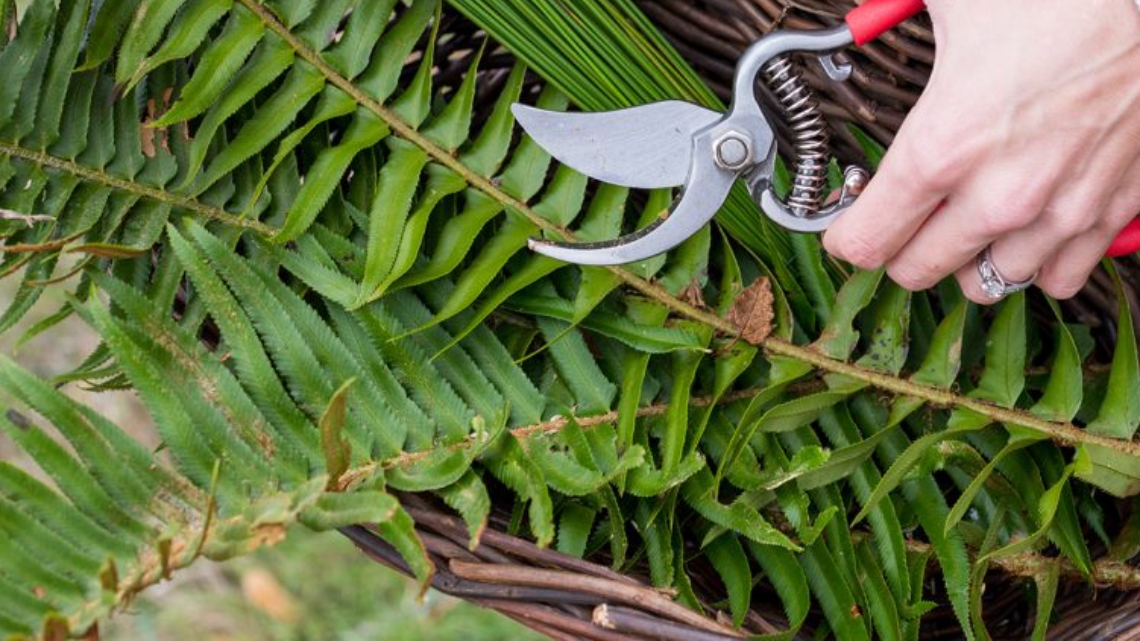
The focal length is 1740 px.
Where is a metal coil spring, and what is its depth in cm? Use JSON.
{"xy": [802, 135], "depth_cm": 56.5}
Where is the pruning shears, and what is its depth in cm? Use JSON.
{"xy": [741, 128], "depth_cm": 56.5}
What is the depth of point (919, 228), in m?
0.549
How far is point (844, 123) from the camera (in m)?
0.634
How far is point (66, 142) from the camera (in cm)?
56.1
